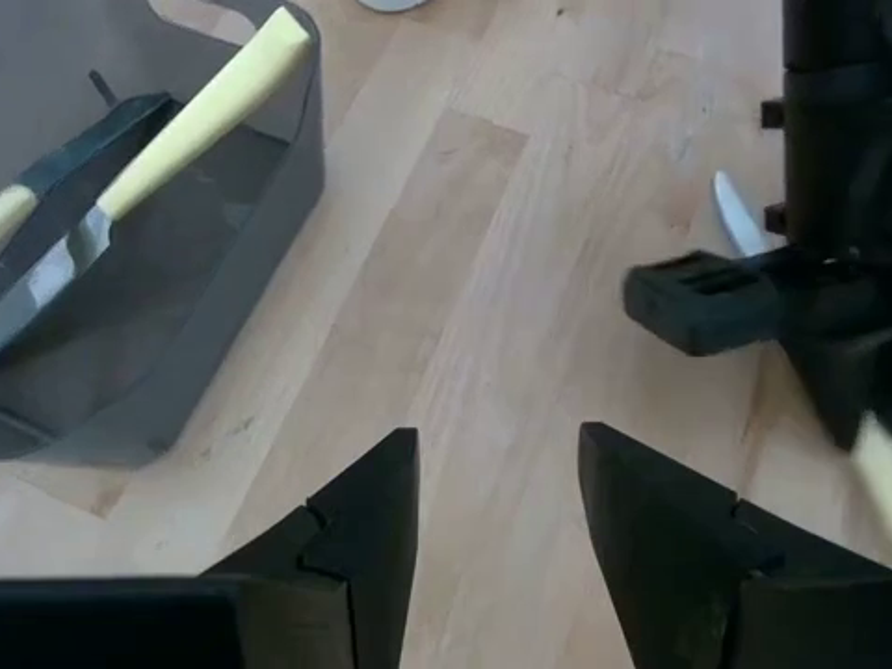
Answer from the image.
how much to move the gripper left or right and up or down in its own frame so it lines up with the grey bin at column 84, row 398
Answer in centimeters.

16.2 centimeters to the left, 5.5 centimeters down

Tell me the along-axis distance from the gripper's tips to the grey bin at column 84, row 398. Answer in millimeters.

135 millimeters

